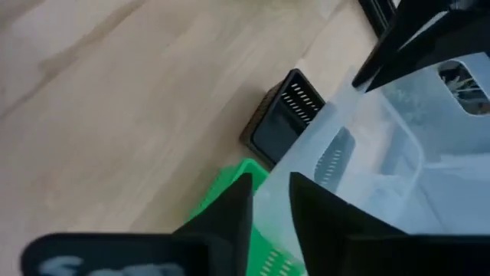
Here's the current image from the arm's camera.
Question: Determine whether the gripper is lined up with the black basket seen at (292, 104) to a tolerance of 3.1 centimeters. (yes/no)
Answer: No

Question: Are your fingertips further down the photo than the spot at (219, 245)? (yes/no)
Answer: No

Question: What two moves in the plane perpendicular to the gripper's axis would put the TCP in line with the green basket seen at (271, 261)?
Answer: Right 2.2 centimeters / down 20.6 centimeters

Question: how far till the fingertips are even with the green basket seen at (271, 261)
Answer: Roughly 14.9 centimeters

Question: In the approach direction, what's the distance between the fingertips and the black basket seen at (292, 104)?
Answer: Roughly 24.9 centimeters

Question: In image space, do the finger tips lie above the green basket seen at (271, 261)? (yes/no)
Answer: Yes

